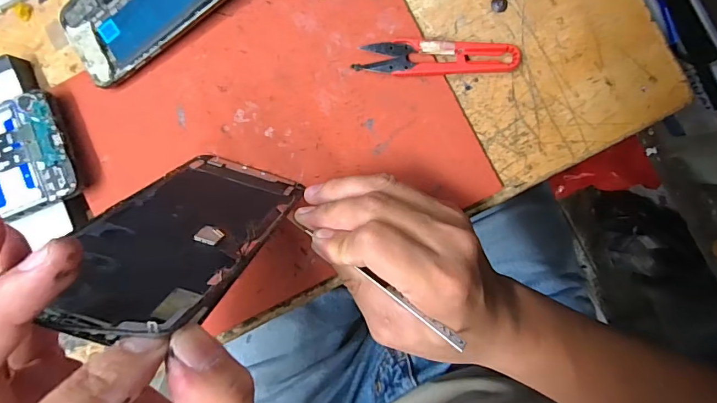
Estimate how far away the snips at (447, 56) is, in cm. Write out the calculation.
Edges: (352, 64), (520, 64)
True size: about 11.0 cm
Size in pixels = 520 - 352 = 168 px
Focal length: about 430 px
Depth = focal length * true size / size in pixels = 430 * 11.0 / 168 = 28.2 cm
